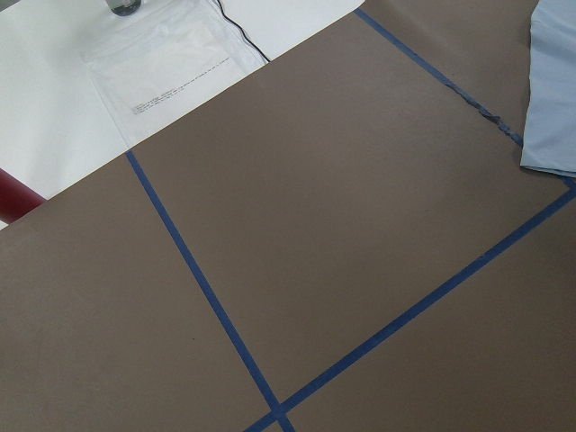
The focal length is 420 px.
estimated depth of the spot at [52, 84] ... 837 mm.
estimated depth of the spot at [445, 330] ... 421 mm.
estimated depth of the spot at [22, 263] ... 538 mm.
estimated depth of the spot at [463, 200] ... 477 mm.
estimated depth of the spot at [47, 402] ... 455 mm.
